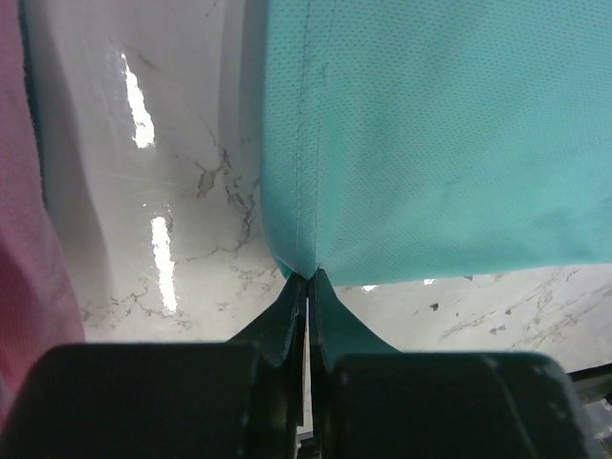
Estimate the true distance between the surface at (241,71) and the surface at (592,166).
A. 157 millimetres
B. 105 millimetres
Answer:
A.
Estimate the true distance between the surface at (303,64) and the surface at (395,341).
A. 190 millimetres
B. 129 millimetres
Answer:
A.
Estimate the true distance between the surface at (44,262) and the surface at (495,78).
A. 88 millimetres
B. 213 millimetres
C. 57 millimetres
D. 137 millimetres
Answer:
D.
